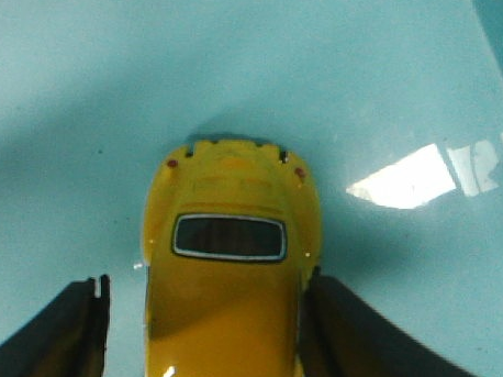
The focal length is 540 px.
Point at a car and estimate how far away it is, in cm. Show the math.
Position in the image: (232, 224)
Opposite edges: (146, 306), (297, 312)
Apparent size = √((297 - 146)² + (312 - 306)²) = 151 px
True size ≈ 3.4 cm
Depth = focal length × true size / apparent size = 540 × 3.4 / 151 = 12.2 cm
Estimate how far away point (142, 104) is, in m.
0.154
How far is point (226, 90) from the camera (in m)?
0.151
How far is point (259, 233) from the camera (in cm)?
12.5
